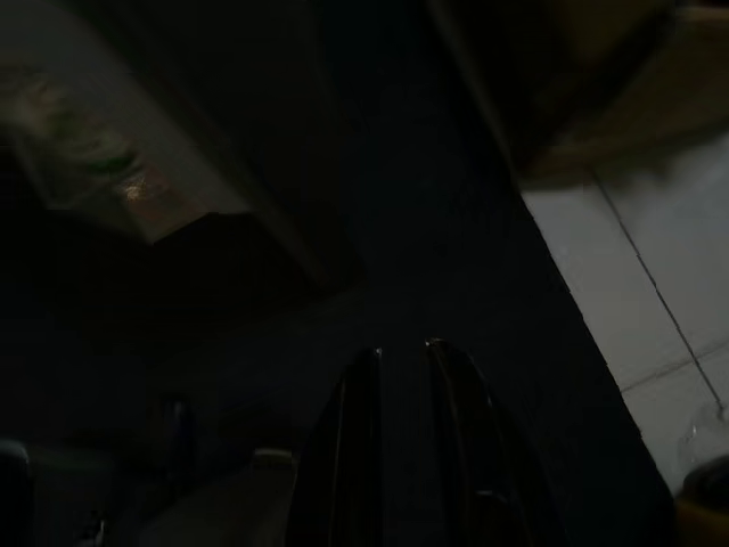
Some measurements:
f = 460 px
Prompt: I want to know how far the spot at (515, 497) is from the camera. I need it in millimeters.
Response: The spot at (515, 497) sits about 66 millimeters away.

